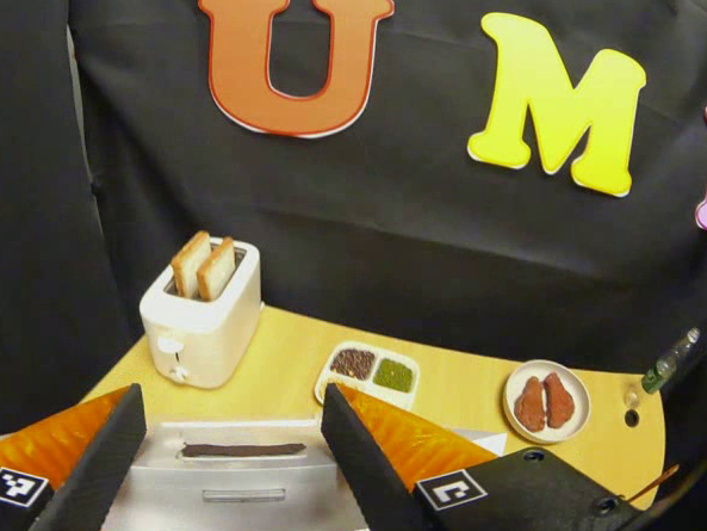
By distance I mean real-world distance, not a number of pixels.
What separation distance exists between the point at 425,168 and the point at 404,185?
0.149 feet

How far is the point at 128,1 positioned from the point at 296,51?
1.028ft

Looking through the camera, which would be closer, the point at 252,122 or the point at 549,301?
the point at 252,122

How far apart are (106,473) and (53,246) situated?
66.2cm

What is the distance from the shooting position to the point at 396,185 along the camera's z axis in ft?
1.970

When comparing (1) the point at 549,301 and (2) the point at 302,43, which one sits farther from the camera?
(1) the point at 549,301

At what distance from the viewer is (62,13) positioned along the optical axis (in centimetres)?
34.9

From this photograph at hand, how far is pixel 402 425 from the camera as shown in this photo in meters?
0.126

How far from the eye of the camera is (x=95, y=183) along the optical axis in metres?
0.579

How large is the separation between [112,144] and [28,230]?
0.809ft

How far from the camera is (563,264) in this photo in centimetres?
64.0

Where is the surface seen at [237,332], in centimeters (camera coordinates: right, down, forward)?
(-15.3, 10.6, 49.4)

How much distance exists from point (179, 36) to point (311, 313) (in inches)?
24.60

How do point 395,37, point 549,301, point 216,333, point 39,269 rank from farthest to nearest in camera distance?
point 549,301 > point 39,269 > point 395,37 > point 216,333

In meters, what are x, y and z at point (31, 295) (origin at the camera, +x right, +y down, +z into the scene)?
(-0.590, 0.080, 0.522)

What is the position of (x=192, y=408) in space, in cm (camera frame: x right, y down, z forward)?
(-20.5, 22.8, 45.2)

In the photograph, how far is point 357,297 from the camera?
0.715m

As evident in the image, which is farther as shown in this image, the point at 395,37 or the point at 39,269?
the point at 39,269

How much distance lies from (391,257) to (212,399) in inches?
15.37

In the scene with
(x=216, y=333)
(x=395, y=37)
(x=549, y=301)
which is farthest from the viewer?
(x=549, y=301)

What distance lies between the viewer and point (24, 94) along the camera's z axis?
1.210ft

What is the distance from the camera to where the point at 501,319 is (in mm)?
720

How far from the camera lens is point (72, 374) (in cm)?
67.1
